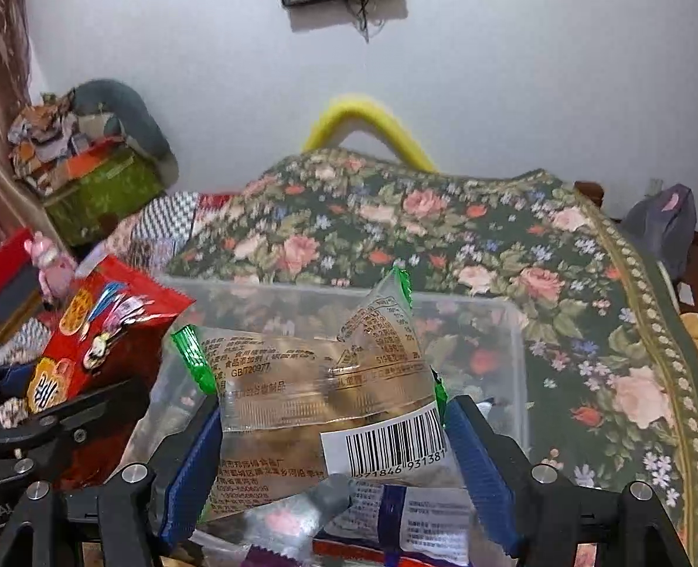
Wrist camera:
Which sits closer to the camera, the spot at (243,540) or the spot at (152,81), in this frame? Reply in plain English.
In this photo, of the spot at (243,540) and the spot at (152,81), the one closer to the camera is the spot at (243,540).
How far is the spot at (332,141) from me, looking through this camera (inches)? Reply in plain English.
The spot at (332,141) appears at a camera distance of 53.4 inches.
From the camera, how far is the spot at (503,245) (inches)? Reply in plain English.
The spot at (503,245) lies at roughly 15.9 inches from the camera.
